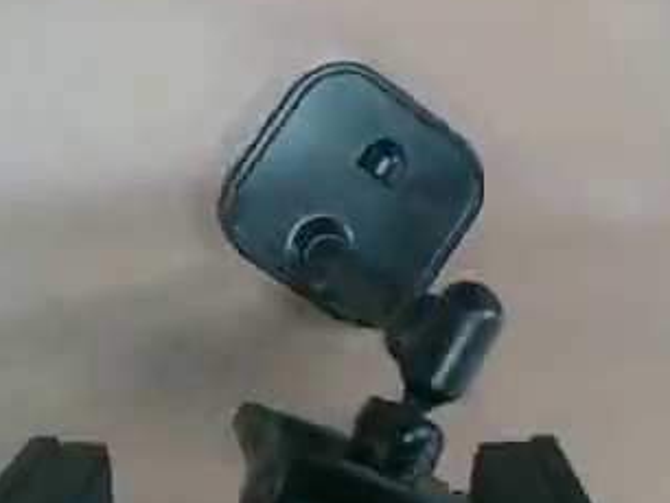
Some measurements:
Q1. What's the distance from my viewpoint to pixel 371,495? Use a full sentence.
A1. Relative to the camera, pixel 371,495 sits at a depth of 25 centimetres.

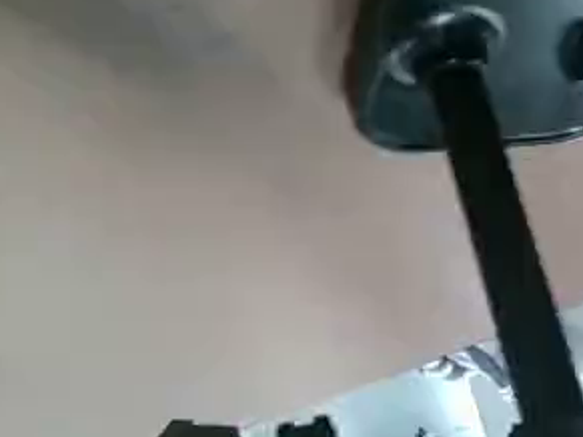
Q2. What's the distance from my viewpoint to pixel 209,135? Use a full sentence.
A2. Relative to the camera, pixel 209,135 sits at a depth of 30 centimetres.

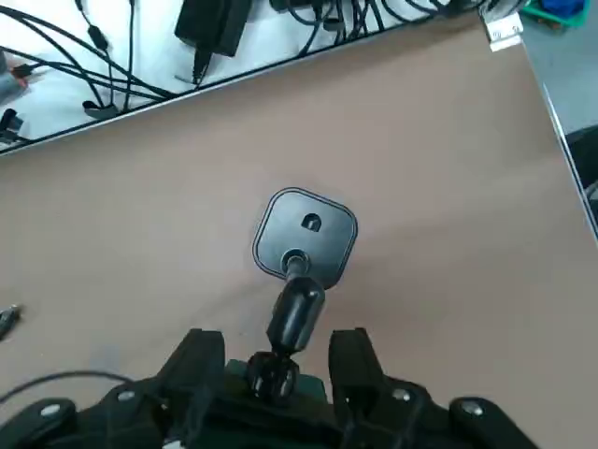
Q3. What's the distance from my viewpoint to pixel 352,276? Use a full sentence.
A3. Relative to the camera, pixel 352,276 sits at a depth of 50 centimetres.

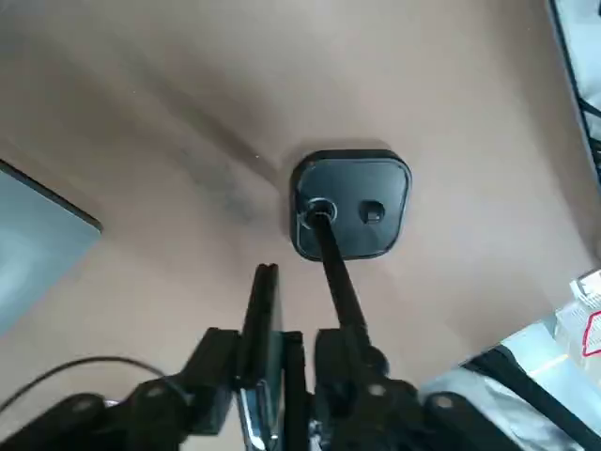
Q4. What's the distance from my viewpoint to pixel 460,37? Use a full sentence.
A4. Relative to the camera, pixel 460,37 sits at a depth of 31 centimetres.

